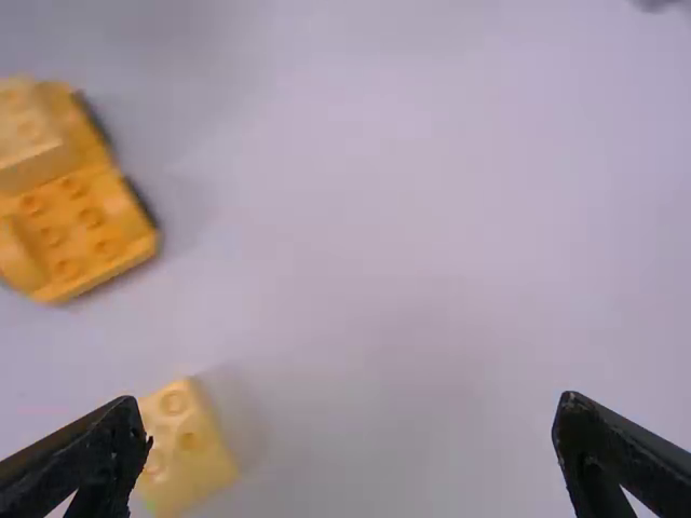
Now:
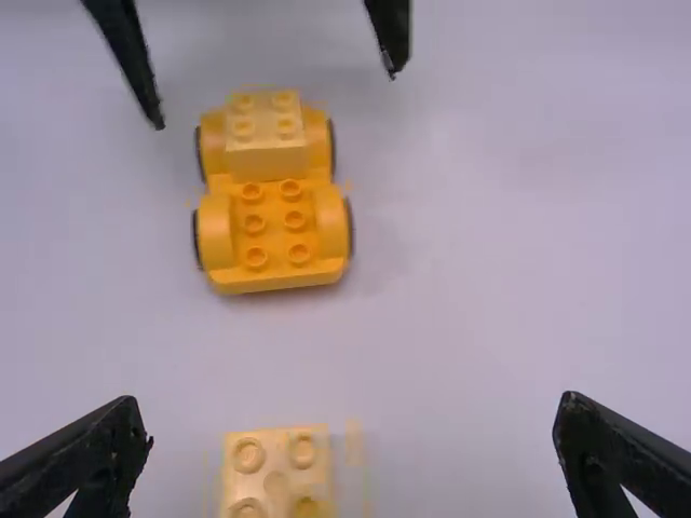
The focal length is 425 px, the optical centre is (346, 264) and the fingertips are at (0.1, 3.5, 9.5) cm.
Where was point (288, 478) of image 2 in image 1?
[170, 424]
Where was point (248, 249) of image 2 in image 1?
[56, 264]
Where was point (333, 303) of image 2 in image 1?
[161, 271]
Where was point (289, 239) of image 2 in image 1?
[90, 238]
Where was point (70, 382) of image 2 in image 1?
out of view
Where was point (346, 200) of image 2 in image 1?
[126, 178]
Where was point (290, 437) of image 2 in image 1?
[161, 396]
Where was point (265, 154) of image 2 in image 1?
[23, 166]
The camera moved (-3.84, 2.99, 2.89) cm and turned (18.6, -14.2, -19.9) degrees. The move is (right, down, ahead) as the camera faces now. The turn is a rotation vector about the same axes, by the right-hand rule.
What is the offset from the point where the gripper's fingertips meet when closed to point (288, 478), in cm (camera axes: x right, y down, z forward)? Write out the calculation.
Same point in image 1: (170, 424)
Lens distortion: small
Corrected for the turn = (170, 424) rotated by (-18.6, 14.2, 19.9) degrees = (194, 520)
Parallax in x = 194 - 288 = -94 px
Pixels from centre = 194 - 346 = -152 px
Depth = (focal length * move right - pixels from centre * move ahead) / parallax = (425 * (-3.84) - (-152) * 2.89) / (-94) = (-1632 - (-439.28)) / (-94) = -1192.72 / (-94) = 12.7 cm
Right of the camera = (x - centre x) * depth / focal length = (288 - 346) * 12.7 / 425 = -1.7 cm
Down from the camera = (y - centre y) * depth / focal length = (478 - 264) * 12.7 / 425 = 6.4 cm
Offset = (right, down, depth) - fingertips = (-1.7, 6.4, 12.7) - (0.1, 3.5, 9.5) = (-1.8, 2.9, 3.2) cm
Between the fingers? no
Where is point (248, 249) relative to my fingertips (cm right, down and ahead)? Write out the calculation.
Same point in image 1: (56, 264)
Lens distortion: small
Corrected for the turn = (56, 264) rotated by (-18.6, 14.2, 19.9) degrees = (178, 322)
Parallax in y = 322 - 249 = 73 px
Pixels from centre = 322 - 264 = 58 px
Depth = (focal length * move down - pixels from centre * move ahead) / parallax = (425 * 2.99 - 58 * 2.89) / 73 = (1270.75 - 167.62) / 73 = 1103.13 / 73 = 15.1 cm
Right of the camera = (x - centre x) * depth / focal length = (248 - 346) * 15.1 / 425 = -3.5 cm
Down from the camera = (y - centre y) * depth / focal length = (249 - 264) * 15.1 / 425 = -0.5 cm
Offset = (right, down, depth) - fingertips = (-3.5, -0.5, 15.1) - (0.1, 3.5, 9.5) = (-3.6, -4.0, 5.6) cm
Between the fingers? no
